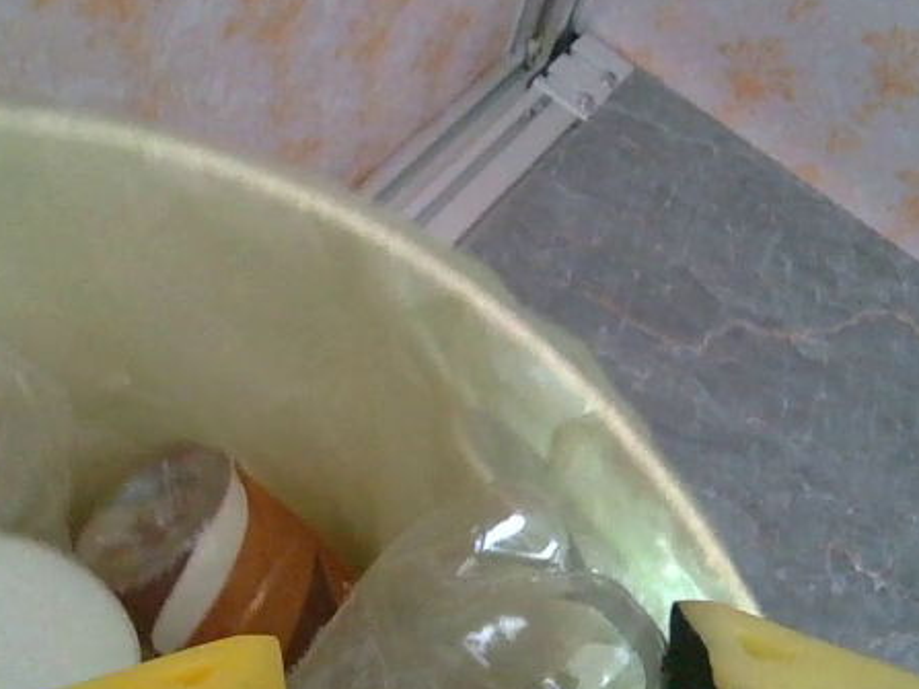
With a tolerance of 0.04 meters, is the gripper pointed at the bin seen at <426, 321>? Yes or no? Yes.
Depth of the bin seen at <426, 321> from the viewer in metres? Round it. It's roughly 0.14 meters from the lens.
